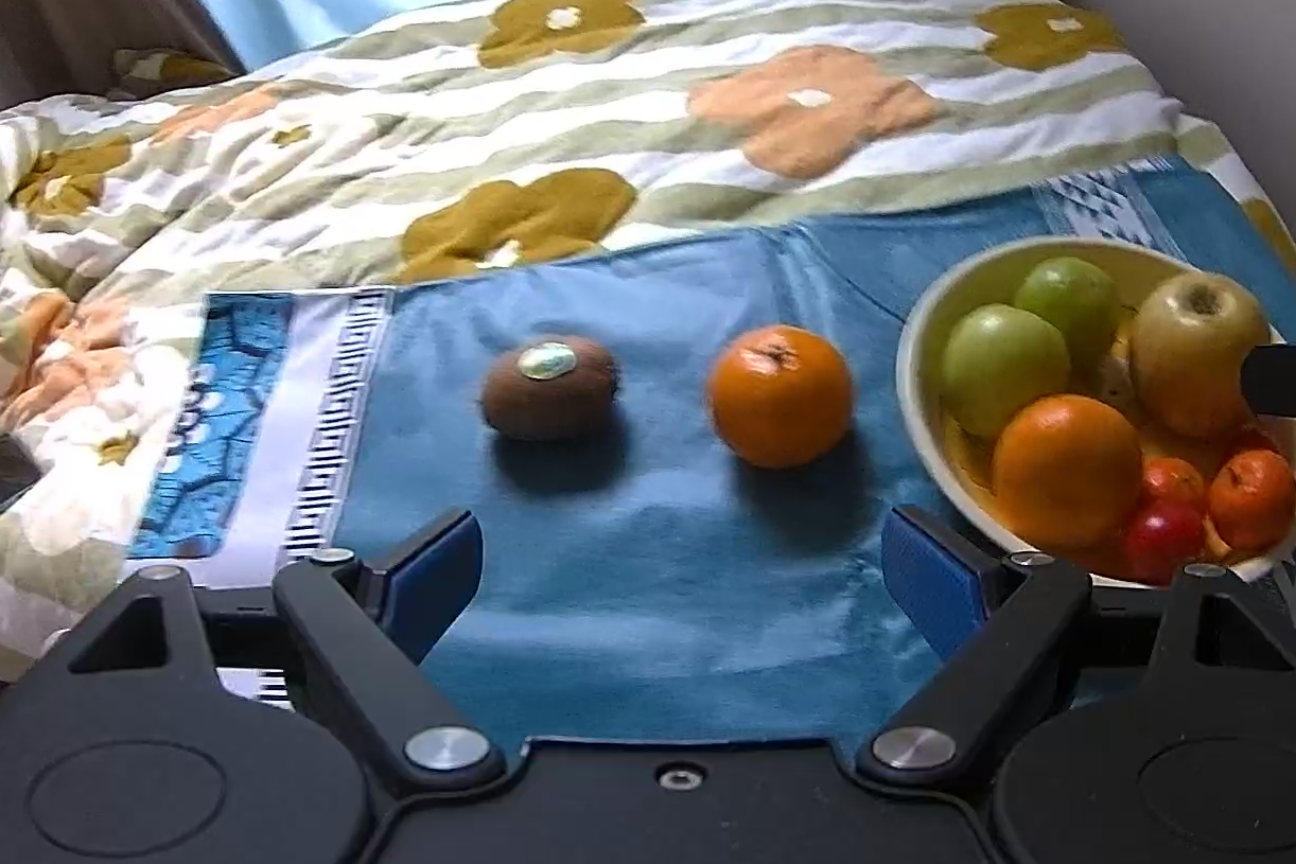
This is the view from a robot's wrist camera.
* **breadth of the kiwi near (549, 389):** 6.2 cm.
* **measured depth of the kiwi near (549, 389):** 34.7 cm.
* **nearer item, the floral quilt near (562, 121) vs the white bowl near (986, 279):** The white bowl.
